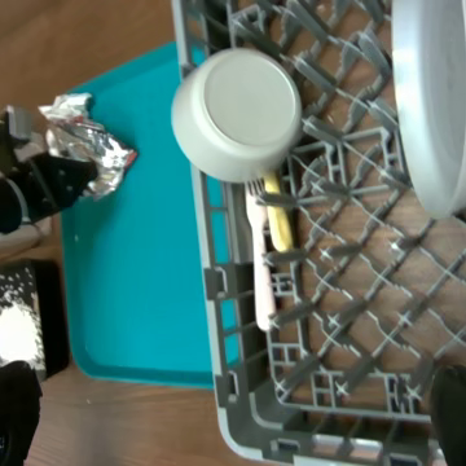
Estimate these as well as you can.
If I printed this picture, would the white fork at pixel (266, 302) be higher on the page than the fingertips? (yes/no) Yes.
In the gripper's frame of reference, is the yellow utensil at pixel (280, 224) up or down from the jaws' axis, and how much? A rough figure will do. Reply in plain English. The up/down move of the end effector in its own frame that lines it up with the yellow utensil at pixel (280, 224) is 9 centimeters down.
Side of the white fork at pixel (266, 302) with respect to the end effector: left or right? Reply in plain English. Relative to the end effector, the white fork at pixel (266, 302) falls on the right.
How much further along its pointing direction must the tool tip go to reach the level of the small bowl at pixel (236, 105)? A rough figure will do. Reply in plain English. The small bowl at pixel (236, 105) lies ahead of the gripper tips, along the gripper axis, by 29 centimeters.
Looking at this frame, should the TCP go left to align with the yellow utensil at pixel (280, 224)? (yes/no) No
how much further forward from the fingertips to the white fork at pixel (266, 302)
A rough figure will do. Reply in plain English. The fingertips would come level with the white fork at pixel (266, 302) after a forward move of 28 centimeters.
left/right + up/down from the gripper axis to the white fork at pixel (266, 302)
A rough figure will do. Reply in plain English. The in-plane displacement from the gripper axis to the white fork at pixel (266, 302) amounts to 3 centimeters right and 17 centimeters down.
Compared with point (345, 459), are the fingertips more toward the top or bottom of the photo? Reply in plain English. The fingertips are nearer the top of the photo than point (345, 459).
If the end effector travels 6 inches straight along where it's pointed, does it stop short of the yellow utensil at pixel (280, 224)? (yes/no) Yes
